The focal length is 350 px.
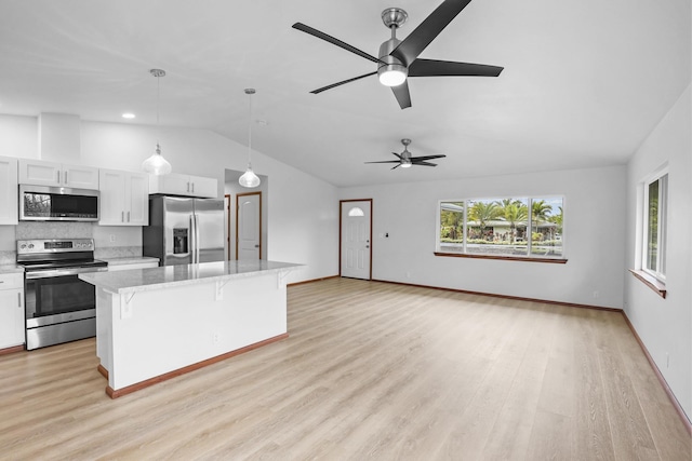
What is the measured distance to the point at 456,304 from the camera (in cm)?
597

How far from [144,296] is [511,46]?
11.4 ft

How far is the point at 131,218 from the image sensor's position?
485cm

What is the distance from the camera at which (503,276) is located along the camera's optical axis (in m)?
6.56

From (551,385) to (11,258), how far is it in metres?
5.93

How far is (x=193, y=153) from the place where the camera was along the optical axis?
232 inches

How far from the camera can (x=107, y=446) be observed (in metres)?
2.16

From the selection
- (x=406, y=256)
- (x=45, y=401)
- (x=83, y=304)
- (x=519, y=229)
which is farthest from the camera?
(x=406, y=256)

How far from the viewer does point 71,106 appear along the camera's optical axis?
4168 mm

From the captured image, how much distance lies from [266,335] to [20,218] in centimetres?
308

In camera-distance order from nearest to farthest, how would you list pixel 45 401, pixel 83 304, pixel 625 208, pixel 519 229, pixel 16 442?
pixel 16 442 < pixel 45 401 < pixel 83 304 < pixel 625 208 < pixel 519 229

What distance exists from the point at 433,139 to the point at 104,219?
15.4 feet

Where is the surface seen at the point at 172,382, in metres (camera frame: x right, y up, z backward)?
(-1.50, -1.32, -3.03)

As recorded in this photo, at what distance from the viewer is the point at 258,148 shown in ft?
22.4

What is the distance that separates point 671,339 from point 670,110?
197 centimetres

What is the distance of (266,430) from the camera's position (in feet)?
7.72

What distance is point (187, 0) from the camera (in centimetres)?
231

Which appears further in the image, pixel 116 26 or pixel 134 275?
pixel 134 275

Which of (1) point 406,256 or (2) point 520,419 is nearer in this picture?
(2) point 520,419

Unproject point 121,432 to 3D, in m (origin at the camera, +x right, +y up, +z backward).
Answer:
(-1.48, -1.33, -2.31)

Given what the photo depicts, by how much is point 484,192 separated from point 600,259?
7.15 feet

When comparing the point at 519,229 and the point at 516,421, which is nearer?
the point at 516,421

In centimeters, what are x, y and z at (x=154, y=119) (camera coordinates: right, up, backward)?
(-273, 159, -498)
